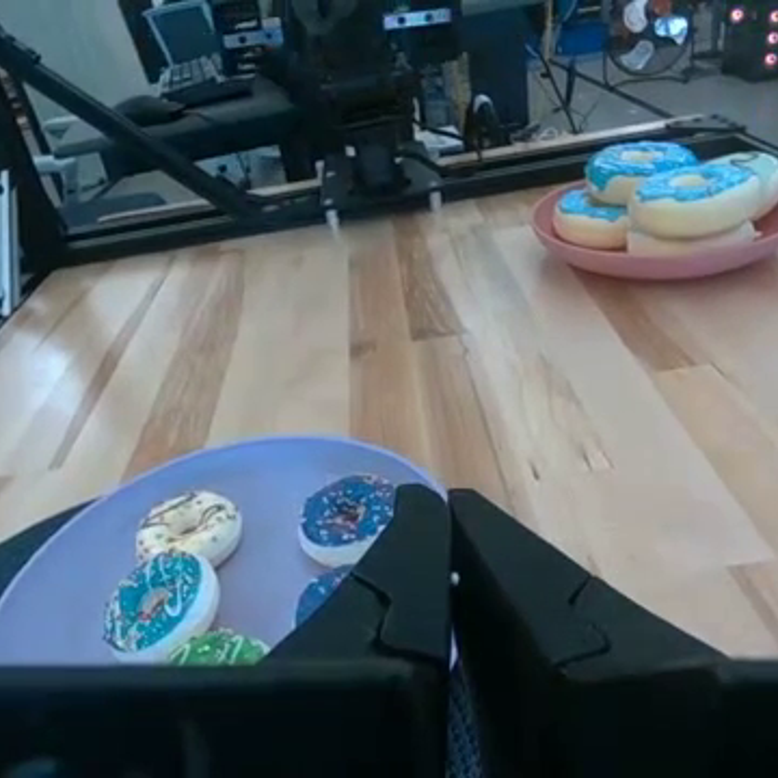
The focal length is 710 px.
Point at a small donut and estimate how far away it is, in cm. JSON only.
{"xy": [349, 508], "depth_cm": 30.8}
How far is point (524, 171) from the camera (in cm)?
72.1
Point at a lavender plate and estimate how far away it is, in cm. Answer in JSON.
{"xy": [42, 629], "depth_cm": 28.2}
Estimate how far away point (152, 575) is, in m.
0.286
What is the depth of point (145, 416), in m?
0.452
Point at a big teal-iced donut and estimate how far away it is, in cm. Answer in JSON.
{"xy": [694, 202], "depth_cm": 44.8}
